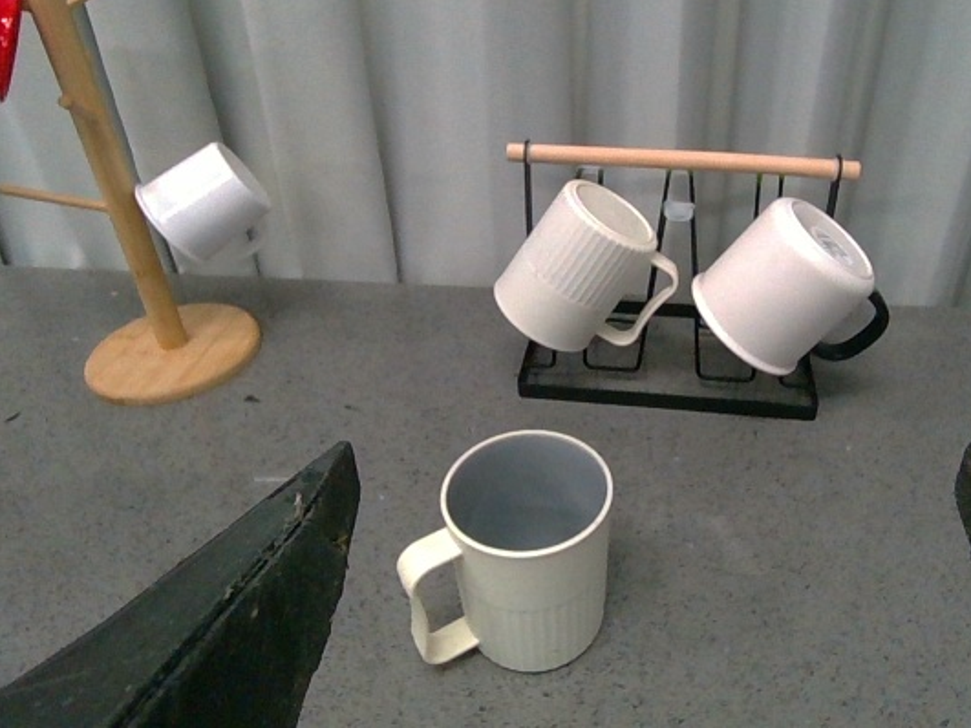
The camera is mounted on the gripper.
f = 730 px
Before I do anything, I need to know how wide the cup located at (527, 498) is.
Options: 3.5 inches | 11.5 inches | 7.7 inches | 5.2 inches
3.5 inches
